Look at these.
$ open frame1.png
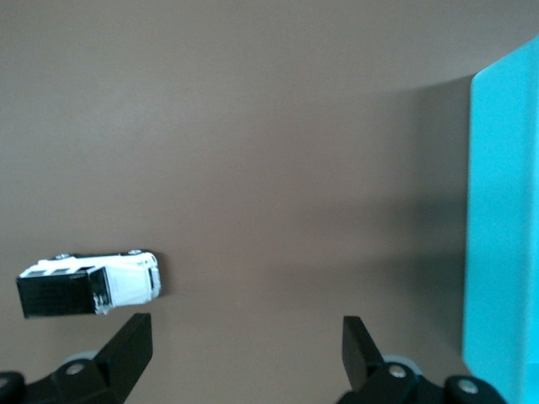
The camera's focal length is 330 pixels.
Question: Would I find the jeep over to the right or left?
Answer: Left.

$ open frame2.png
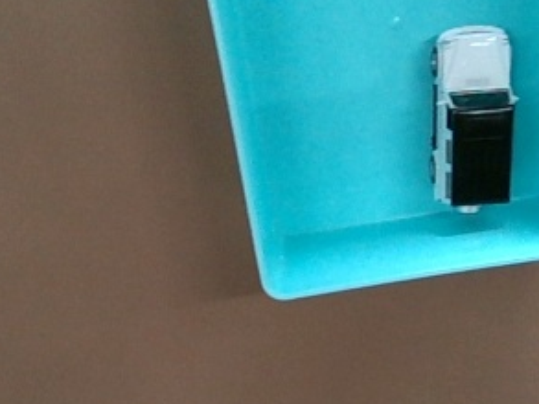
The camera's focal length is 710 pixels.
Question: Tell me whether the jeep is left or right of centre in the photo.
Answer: Right.

